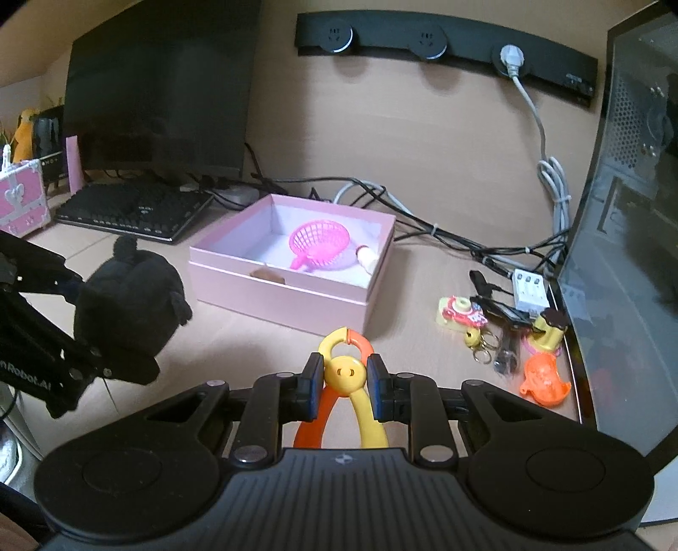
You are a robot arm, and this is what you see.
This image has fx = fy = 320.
* **pixel (232, 319) camera range:** 12.6 inches.
* **pixel (434, 221) camera range:** 19.9 inches.
* **pixel (343, 272) camera range:** 16.3 inches.
* **pixel (243, 311) camera range:** 12.9 inches.
* **pixel (565, 324) camera range:** 11.5 inches.
